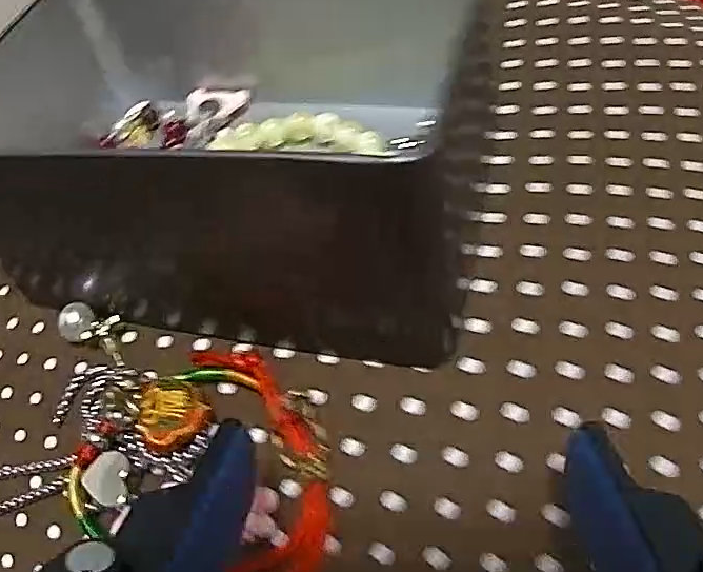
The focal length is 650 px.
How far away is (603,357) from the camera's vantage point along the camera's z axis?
14.8 centimetres

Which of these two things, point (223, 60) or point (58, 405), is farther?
point (223, 60)

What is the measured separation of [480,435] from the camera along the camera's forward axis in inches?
5.65

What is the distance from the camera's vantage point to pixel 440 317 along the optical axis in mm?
142

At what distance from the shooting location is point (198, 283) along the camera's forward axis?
152 millimetres

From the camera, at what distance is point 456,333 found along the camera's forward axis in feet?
0.512

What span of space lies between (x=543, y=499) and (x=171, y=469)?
8.6cm

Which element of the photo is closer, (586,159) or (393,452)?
(393,452)

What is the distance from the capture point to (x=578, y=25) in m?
0.225

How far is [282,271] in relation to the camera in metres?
0.137

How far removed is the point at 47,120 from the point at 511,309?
157mm

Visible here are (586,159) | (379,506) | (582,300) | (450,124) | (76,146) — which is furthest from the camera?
(76,146)

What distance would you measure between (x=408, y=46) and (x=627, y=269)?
92 mm

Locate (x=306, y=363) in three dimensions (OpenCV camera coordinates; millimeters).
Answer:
(-11, 20, 164)

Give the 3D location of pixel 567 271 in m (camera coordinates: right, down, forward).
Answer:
(0.057, -0.004, 0.165)

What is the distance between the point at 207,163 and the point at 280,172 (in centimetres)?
1.4

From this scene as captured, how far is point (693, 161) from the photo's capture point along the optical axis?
17.8cm

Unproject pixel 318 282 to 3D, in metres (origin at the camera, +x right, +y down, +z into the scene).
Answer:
(-0.007, -0.001, 0.138)

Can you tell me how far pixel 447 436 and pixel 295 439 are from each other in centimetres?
3.5

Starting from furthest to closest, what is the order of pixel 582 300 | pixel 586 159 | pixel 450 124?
pixel 586 159 > pixel 582 300 > pixel 450 124

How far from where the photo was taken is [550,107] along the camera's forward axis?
0.202m

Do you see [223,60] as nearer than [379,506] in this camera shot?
No

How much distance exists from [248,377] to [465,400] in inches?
2.09
